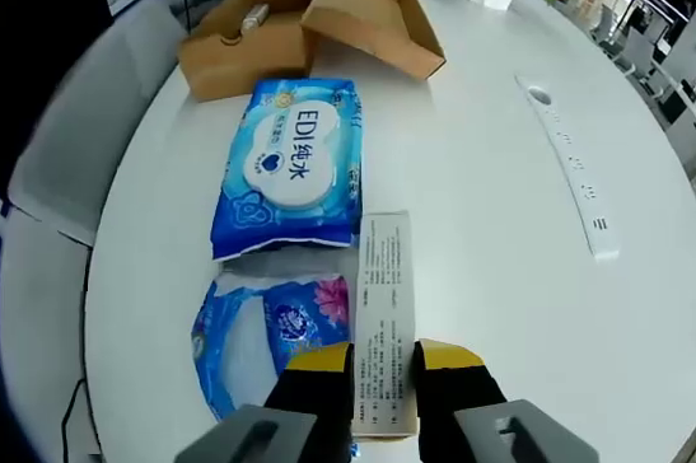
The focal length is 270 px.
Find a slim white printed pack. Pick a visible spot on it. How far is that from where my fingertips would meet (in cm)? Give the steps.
Where the fingertips would meet: pixel (406, 334), depth ≈ 12.8 cm
Slim white printed pack: pixel (384, 312), depth ≈ 12.1 cm
Ahead = object depth - fingertip depth = 12.1 - 12.8 = -0.7 cm
Right of the fingertips ≈ -1.1 cm
Down from the fingertips ≈ -1.5 cm
Total distance = √(ahead² + right² + down²) = √((-0.7)² + (-1.1)² + (-1.5)²) = 2.0 cm
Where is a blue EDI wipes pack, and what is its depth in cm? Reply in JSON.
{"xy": [290, 185], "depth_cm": 18.2}
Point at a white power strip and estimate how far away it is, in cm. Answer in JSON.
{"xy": [599, 229], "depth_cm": 23.8}
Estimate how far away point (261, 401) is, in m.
0.107
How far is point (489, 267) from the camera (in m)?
0.210
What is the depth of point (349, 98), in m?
0.224
